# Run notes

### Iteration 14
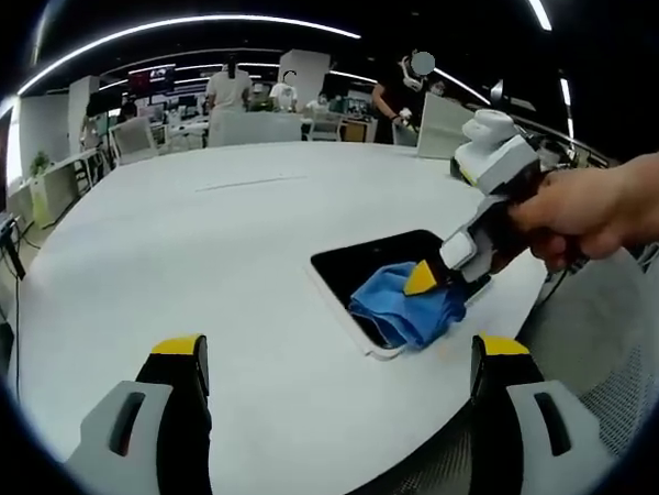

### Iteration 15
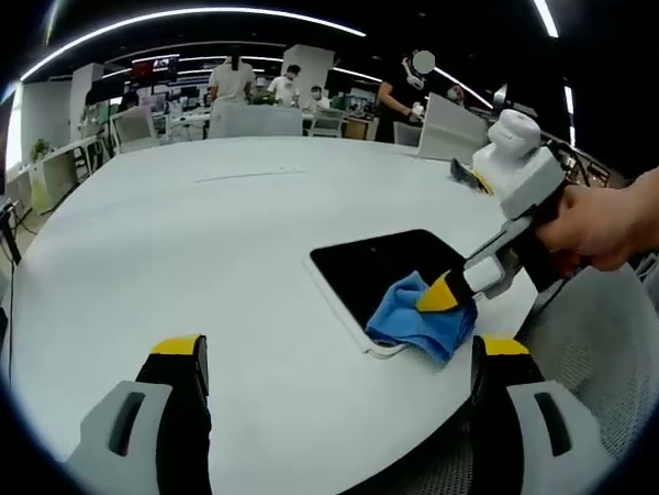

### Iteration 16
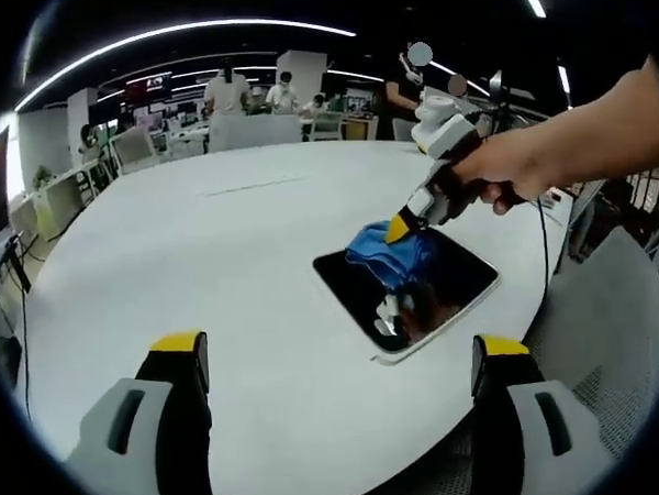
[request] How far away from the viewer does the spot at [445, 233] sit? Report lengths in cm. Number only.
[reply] 39.5
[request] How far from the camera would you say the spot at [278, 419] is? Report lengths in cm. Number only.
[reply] 14.2
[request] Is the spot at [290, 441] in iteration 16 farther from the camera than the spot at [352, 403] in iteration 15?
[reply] Nope.
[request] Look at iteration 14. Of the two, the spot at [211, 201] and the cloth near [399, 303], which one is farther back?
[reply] spot at [211, 201]
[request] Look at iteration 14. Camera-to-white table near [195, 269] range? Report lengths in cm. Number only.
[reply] 27.6
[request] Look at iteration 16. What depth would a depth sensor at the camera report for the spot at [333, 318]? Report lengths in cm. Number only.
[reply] 23.3
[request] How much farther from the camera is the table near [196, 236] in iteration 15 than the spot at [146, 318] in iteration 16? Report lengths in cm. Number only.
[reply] 10.9
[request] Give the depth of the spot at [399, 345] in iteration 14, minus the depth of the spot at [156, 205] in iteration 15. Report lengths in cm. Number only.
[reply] -18.6
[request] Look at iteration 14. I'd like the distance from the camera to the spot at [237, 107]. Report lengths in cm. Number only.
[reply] 191.7
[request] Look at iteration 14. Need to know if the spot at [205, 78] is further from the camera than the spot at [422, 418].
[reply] Yep.
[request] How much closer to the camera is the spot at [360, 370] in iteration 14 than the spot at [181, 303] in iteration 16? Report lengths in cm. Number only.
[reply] 5.1
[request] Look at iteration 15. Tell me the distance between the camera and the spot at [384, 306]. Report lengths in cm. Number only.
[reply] 21.7
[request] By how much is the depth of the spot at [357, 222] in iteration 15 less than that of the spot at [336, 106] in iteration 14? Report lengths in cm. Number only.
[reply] 306.5
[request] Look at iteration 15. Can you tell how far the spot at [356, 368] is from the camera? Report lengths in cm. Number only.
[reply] 18.4
